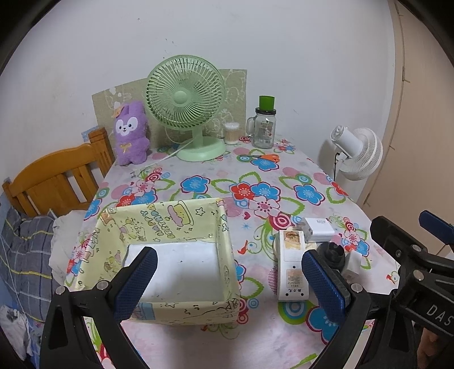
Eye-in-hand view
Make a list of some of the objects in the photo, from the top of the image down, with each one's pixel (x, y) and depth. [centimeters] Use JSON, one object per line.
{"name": "green desk fan", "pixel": [183, 92], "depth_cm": 35.3}
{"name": "glass mason jar", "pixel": [261, 128], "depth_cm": 55.2}
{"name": "cotton swab container", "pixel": [231, 130], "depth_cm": 59.1}
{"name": "purple plush toy", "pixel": [132, 144], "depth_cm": 49.6}
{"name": "white fan", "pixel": [362, 150], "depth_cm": 61.5}
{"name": "orange scissors", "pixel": [274, 158], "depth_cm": 54.2}
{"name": "white power adapter", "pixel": [316, 230], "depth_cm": 27.2}
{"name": "white power adapter", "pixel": [289, 248], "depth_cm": 25.5}
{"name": "white power adapter", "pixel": [350, 271], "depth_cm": 20.6}

